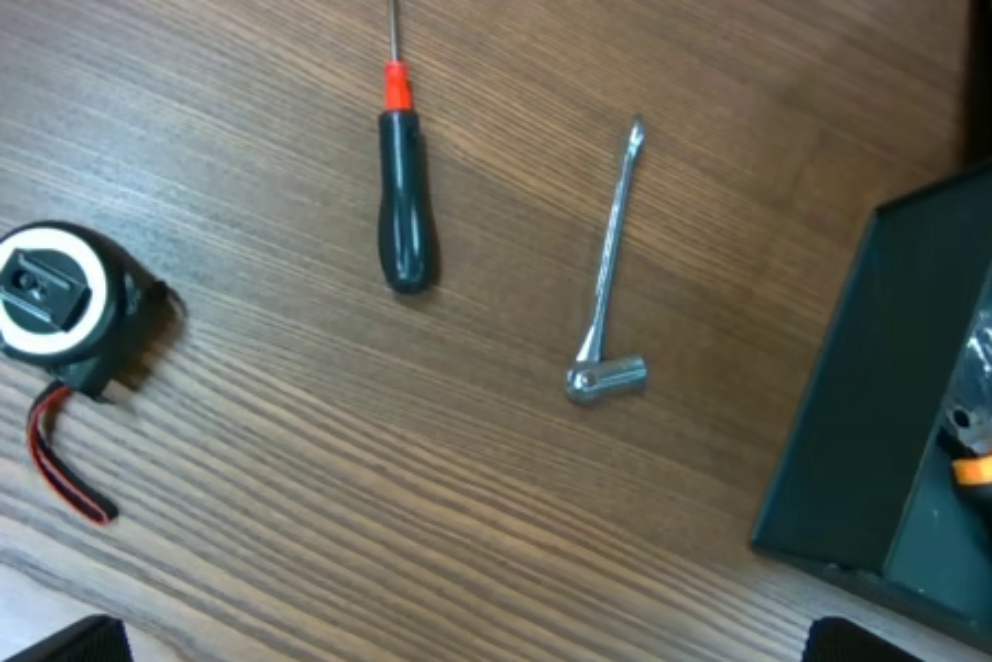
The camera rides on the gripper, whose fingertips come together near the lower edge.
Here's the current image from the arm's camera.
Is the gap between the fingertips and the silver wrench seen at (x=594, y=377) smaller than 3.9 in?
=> Nope
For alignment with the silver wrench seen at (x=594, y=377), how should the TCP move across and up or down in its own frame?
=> Right 2.1 in, down 2.2 in
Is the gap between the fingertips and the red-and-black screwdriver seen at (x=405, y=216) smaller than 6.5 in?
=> Nope
